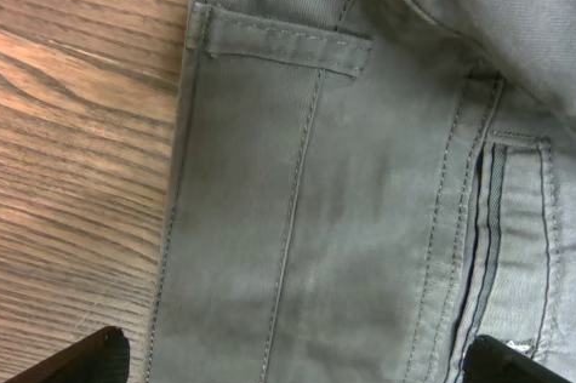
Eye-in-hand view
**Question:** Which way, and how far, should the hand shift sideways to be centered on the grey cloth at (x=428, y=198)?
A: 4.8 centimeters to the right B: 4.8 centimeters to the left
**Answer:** A

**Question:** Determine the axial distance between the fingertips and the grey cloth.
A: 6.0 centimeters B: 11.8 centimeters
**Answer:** A

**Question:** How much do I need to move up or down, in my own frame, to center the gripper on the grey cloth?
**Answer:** 1.3 centimeters up

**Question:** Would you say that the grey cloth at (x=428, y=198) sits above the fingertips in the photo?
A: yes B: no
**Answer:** A

